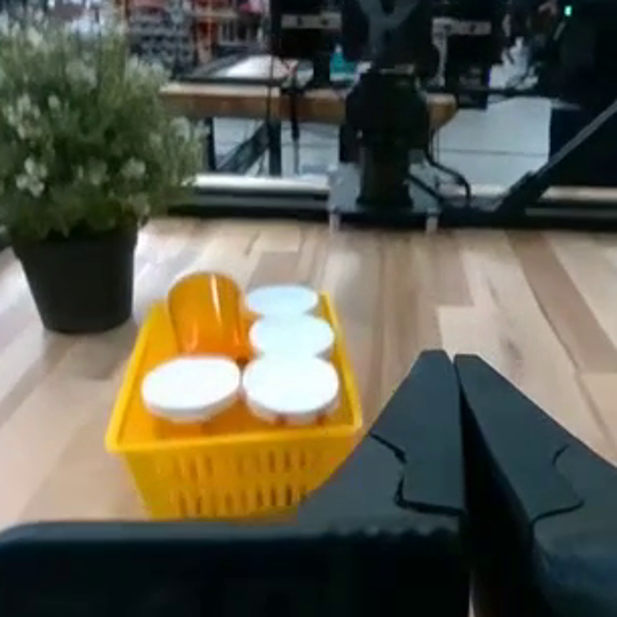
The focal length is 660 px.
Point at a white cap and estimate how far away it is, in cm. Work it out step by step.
Pixel: (195, 383)
Endpoints: (142, 389), (239, 389)
Size in the image = 239 - 142 = 97 px
Physical size ≈ 4.5 cm
Depth = focal length × physical size / size in the image = 660 × 4.5 / 97 = 30.6 cm
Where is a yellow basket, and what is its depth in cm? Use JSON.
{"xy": [229, 466], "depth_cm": 29.6}
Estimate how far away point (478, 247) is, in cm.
68.5
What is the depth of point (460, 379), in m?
0.094
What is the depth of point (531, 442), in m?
0.073
